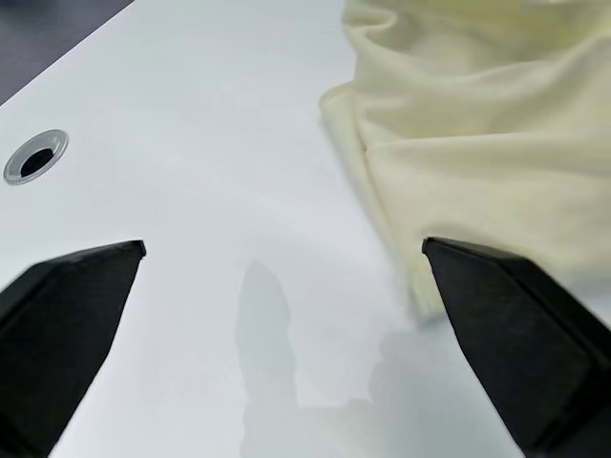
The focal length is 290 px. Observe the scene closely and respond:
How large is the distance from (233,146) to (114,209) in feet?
0.334

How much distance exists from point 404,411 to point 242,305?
0.324 feet

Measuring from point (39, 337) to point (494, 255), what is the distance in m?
0.102

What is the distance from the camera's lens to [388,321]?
0.152 metres

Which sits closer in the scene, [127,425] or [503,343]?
[503,343]

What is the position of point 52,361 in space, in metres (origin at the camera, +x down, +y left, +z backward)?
(0.025, 0.055, -0.062)

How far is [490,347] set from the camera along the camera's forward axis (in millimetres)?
69

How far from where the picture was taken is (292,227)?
188 millimetres

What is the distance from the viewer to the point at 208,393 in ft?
0.493

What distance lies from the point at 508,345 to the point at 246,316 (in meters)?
0.131

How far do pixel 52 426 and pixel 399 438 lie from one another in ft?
0.412

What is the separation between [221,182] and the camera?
0.213m

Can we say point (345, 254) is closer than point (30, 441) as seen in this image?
No

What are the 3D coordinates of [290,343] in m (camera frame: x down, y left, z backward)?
(0.054, 0.008, -0.155)

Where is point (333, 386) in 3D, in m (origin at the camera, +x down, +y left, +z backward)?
(0.070, -0.013, -0.142)

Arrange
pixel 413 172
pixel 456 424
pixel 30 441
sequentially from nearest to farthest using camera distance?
pixel 30 441
pixel 456 424
pixel 413 172

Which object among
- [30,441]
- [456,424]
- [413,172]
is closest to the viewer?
[30,441]

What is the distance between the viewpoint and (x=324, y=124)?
218mm

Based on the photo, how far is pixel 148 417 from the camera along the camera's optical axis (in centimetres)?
15.0

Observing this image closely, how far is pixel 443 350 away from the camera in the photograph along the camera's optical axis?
0.465 feet

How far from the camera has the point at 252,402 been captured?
0.145 m

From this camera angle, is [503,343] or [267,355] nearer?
[503,343]

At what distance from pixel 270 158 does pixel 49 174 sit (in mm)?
206
